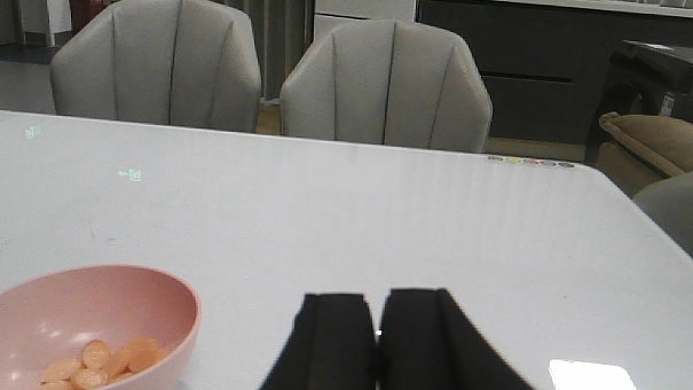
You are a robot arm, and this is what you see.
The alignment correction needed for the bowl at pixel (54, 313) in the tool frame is 204 mm left and 139 mm down.
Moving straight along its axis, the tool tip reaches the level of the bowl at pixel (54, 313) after 214 mm.
